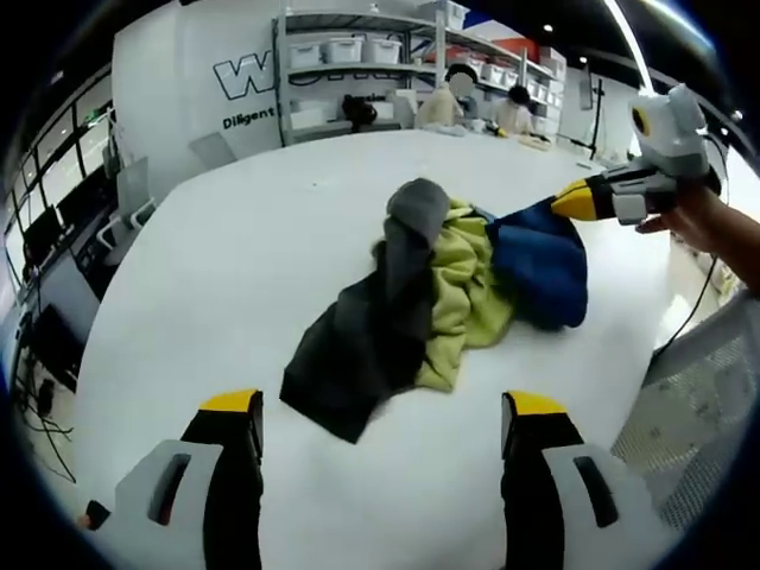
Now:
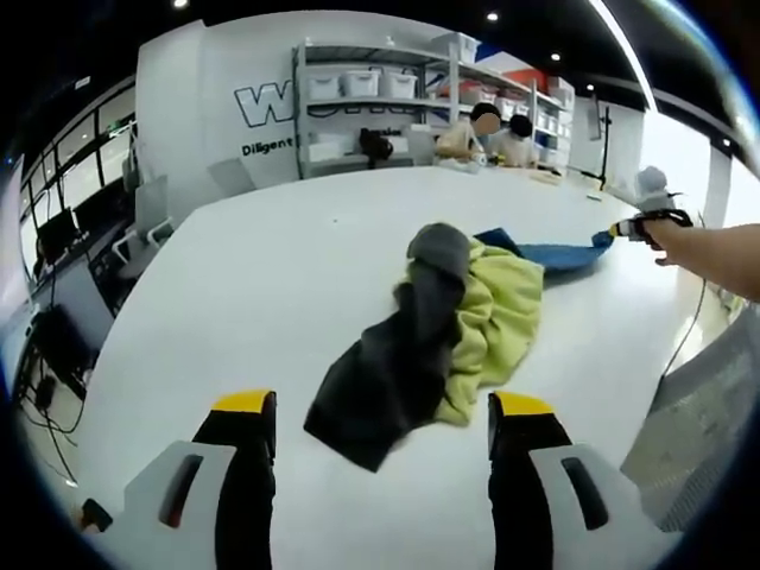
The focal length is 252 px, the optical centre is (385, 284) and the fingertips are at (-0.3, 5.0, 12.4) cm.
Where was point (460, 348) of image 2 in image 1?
[440, 308]
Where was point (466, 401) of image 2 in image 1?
[449, 366]
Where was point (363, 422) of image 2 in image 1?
[341, 389]
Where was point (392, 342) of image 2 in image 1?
[368, 303]
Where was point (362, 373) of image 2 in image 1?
[339, 337]
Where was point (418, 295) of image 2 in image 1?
[389, 254]
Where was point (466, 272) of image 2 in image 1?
[440, 228]
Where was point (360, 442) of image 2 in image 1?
[338, 411]
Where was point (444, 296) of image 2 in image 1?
[410, 255]
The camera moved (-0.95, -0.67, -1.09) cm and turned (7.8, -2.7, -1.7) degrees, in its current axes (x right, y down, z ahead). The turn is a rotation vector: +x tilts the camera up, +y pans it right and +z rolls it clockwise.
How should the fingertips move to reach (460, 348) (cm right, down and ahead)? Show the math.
In image 1: (440, 308)
Lens distortion: small
Corrected for the turn = (440, 308) rotated by (-7.8, 2.7, 1.7) degrees = (453, 346)
Parallax in x = 453 - 460 = -7 px, too small to triangulate
Estimated depth ~ 19.3 cm
Right of the camera ~ 6.0 cm
Down from the camera ~ 5.2 cm
Offset = (right, down, depth) - fingertips = (6.0, 5.2, 19.3) - (-0.3, 5.0, 12.4) = (6.3, 0.2, 6.9) cm
Is that point where the fingertips would close? no
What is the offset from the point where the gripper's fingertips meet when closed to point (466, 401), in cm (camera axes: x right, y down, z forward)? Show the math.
In image 1: (449, 366)
Lens distortion: too large to triangulate
Estimated depth ~ 17.2 cm
Right of the camera ~ 6.2 cm
Down from the camera ~ 9.1 cm
Offset = (right, down, depth) - fingertips = (6.2, 9.1, 17.2) - (-0.3, 5.0, 12.4) = (6.5, 4.1, 4.8) cm
Is that point where the fingertips would close? no
